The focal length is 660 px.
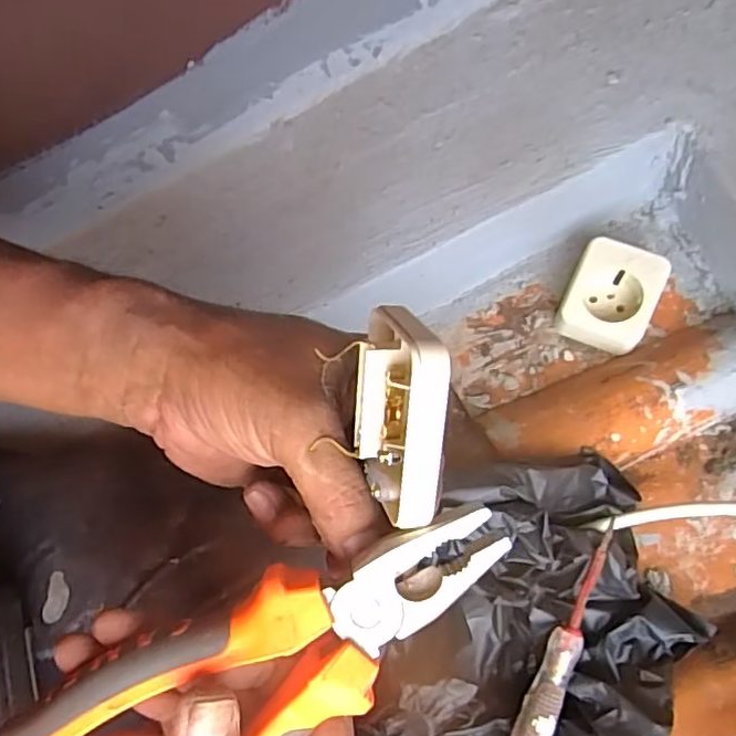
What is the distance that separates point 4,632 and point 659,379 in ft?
1.312

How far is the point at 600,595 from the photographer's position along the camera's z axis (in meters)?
0.415

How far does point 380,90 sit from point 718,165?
21.9 cm

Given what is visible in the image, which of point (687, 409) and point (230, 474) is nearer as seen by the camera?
point (230, 474)

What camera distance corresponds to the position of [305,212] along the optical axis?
45.2 cm

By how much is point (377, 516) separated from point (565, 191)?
0.977 feet

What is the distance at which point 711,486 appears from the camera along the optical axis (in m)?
0.448

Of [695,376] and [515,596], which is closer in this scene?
[515,596]

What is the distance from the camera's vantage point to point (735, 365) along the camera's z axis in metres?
0.432

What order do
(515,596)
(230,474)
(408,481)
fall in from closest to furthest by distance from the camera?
(408,481) < (230,474) < (515,596)

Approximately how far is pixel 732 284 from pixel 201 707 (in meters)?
0.440

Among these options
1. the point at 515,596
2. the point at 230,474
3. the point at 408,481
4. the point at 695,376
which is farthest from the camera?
the point at 695,376

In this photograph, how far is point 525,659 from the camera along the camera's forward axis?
43.8 cm

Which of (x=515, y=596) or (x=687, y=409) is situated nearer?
(x=515, y=596)

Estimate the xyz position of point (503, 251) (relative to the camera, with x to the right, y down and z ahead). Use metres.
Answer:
(0.094, -0.080, 0.481)

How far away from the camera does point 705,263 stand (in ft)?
1.578

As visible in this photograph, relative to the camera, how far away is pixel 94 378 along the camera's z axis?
26.5 centimetres

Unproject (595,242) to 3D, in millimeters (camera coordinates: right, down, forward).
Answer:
(154, -83, 469)

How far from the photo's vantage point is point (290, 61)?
0.431m

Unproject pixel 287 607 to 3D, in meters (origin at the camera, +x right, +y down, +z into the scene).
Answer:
(-0.027, 0.081, 0.215)

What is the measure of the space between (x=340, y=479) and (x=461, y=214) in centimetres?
26.1

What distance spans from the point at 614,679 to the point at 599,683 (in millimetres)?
10

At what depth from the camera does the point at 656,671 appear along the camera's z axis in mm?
383
